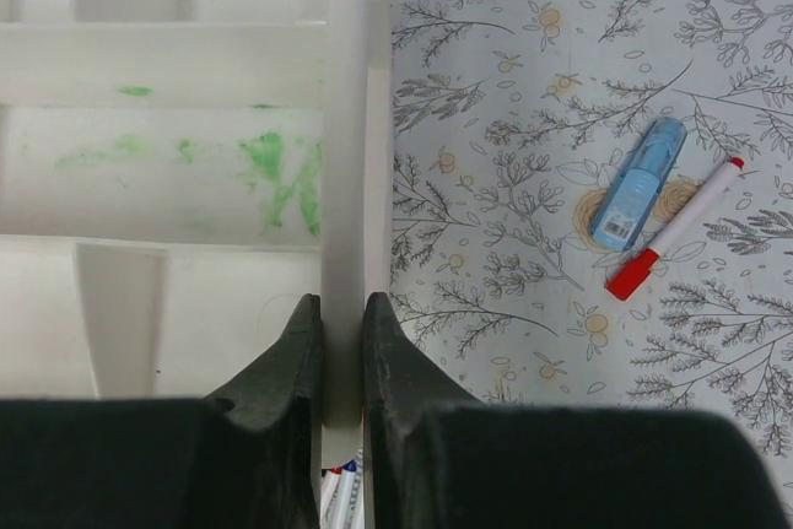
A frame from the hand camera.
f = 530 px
[request] For my lab report, what is the width of the blue correction tape (cm)? Reply in plain English.
[reply] Probably around 2.4 centimetres.
[request] How far away does the red-capped white marker sit from the point where this was shot (cm)? Reply in plain English.
[reply] Maybe 31.5 centimetres.
[request] Can you estimate how long the blue correction tape is (cm)? Reply in plain English.
[reply] Approximately 8.5 centimetres.
